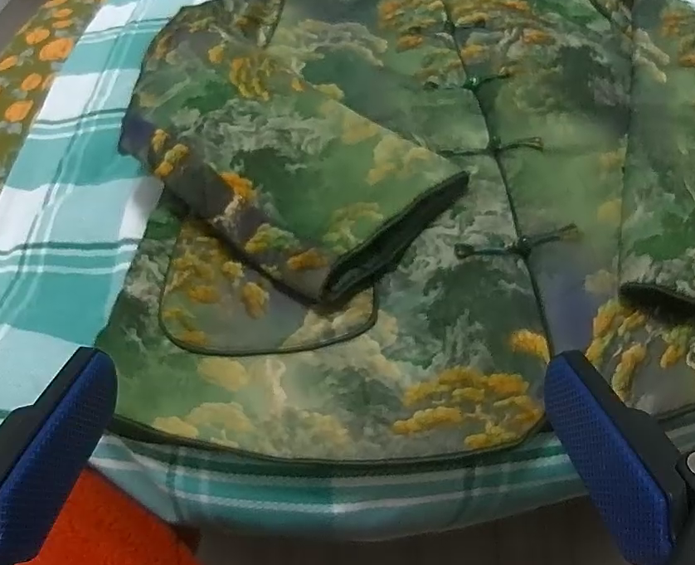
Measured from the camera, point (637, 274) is 27 cm away.
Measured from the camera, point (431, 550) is 66 cm away.
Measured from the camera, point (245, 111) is 36 cm away.
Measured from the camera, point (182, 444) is 25 cm away.
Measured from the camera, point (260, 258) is 31 cm away.
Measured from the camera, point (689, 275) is 26 cm away.
